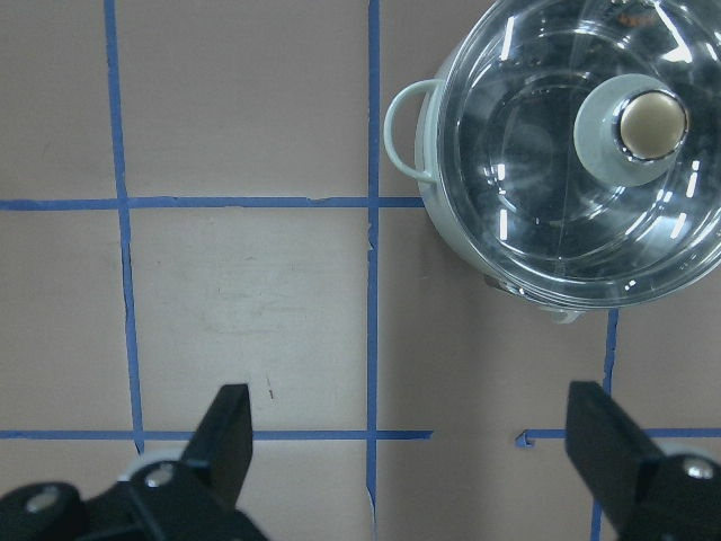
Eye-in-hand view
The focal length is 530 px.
Prompt: How far away does the surface at 459,352 sit from the point where this was shot?
Response: Approx. 52.8 cm

Prompt: From where this photo was taken, how far away is the surface at 237,125?
Response: Approx. 49.1 cm

Prompt: Compare the depth of the surface at 256,214 and the surface at 605,88; which is closer to the camera?
Response: The surface at 605,88

Prompt: From where this photo was taken, how far away is the surface at 194,284?
Response: Approx. 51.5 cm

